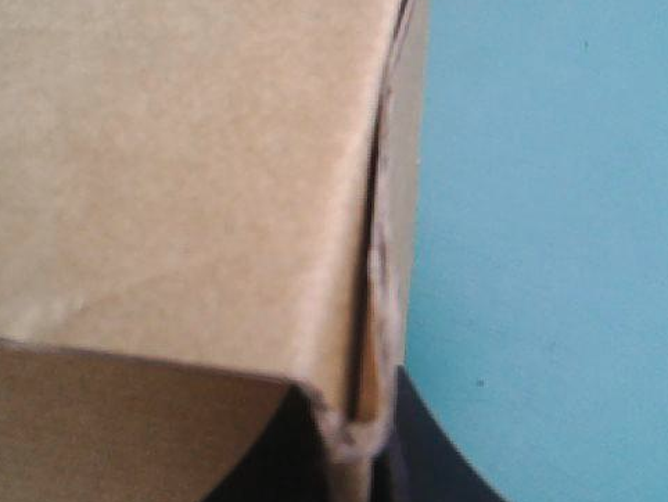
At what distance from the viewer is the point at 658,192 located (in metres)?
0.321

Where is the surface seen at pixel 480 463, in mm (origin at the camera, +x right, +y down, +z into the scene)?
(66, 96, 313)

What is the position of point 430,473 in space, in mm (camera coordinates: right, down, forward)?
(12, 27, 85)

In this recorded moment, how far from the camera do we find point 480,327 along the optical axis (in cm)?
32.0

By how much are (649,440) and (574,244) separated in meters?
0.093

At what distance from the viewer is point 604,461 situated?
0.310m

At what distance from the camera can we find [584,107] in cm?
32.7

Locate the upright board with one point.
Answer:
(136, 142)

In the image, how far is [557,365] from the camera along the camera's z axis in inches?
12.44

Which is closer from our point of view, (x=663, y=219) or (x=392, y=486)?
(x=392, y=486)

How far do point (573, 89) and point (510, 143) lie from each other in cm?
4.0

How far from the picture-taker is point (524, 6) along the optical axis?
0.333 meters

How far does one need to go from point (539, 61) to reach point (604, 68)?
0.101 ft

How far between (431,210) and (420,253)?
2.1 cm

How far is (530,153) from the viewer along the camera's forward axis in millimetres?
326

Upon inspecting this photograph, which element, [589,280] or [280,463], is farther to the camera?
[589,280]

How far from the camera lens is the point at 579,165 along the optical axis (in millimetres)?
324
